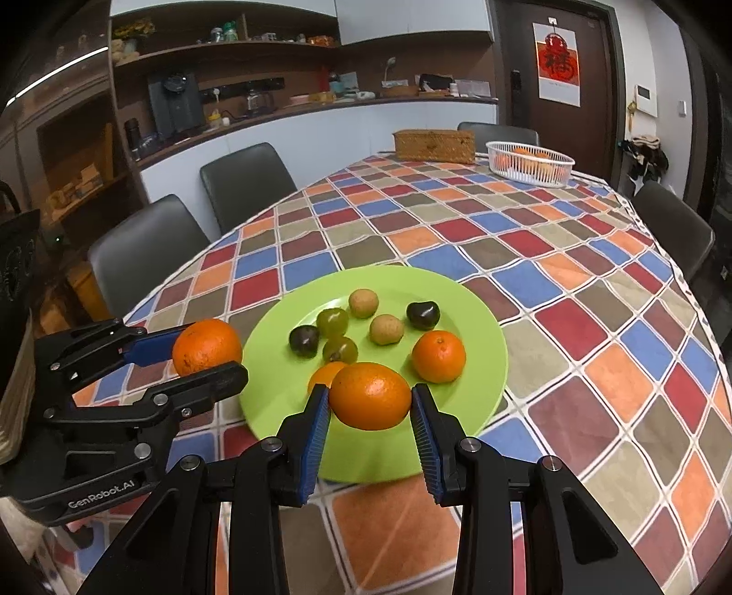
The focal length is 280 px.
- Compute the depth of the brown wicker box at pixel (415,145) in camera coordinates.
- 29.8 inches.
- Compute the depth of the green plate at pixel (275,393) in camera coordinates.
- 8.1 inches.
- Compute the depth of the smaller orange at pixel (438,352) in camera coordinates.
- 7.5 inches.
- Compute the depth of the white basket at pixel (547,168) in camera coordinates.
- 21.5 inches.
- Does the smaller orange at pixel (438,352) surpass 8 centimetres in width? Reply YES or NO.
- NO.
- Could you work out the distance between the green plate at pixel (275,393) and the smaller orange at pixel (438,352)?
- 5.0 inches.
